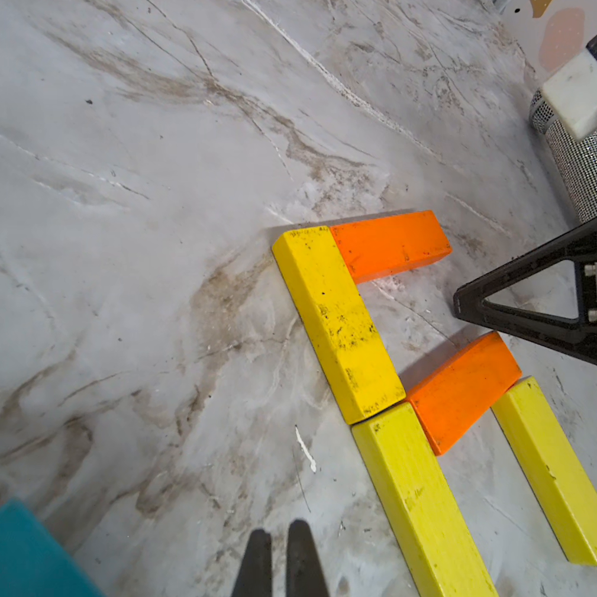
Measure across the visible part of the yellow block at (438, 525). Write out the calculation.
True span ≈ 3.1 cm
Endpoints: (399, 544), (461, 515)
Apparent span = sqrt((461 - 399)^2 + (544 - 515)^2) = 68 px
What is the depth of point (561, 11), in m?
0.495
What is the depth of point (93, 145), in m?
0.181
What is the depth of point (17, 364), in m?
0.136
